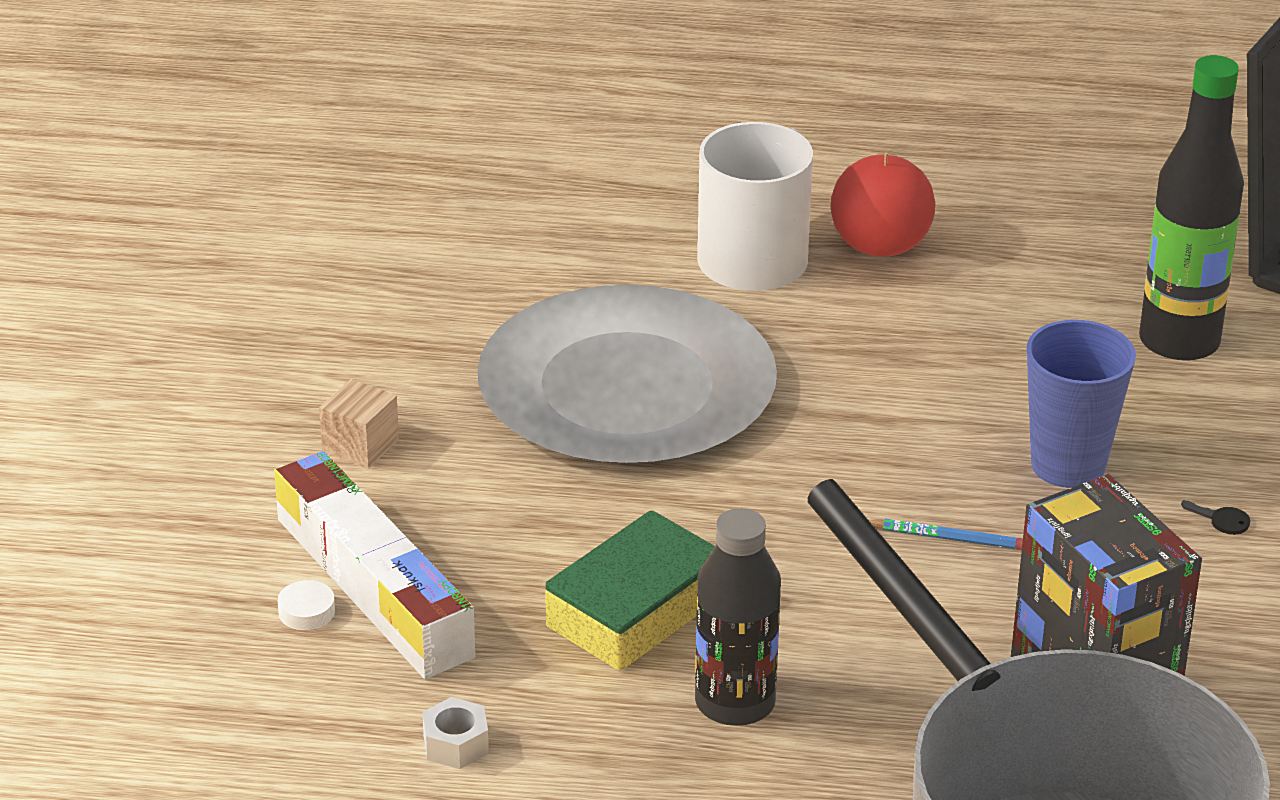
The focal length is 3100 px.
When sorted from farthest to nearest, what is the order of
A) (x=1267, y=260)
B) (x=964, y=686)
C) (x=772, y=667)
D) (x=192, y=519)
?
(x=1267, y=260)
(x=192, y=519)
(x=772, y=667)
(x=964, y=686)

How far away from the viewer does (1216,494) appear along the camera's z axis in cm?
213.8

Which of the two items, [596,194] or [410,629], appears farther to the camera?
[596,194]

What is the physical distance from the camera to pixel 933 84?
257.2 centimetres

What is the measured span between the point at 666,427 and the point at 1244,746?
1.811 feet

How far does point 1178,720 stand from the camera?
183.3cm

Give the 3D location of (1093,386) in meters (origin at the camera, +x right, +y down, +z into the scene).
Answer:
(0.304, -0.009, 2.077)

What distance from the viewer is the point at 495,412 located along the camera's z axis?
218.4 cm

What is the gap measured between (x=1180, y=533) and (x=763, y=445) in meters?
0.296

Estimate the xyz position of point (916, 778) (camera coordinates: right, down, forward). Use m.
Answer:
(0.156, 0.214, 1.752)

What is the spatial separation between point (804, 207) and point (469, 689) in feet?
1.718

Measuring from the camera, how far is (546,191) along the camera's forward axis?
2438 millimetres

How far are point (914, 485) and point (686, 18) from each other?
2.161ft

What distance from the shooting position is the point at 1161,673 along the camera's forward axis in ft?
5.982

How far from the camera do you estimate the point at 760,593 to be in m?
1.891

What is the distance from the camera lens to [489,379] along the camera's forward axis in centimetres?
221.7

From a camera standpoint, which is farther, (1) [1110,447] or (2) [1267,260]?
(2) [1267,260]
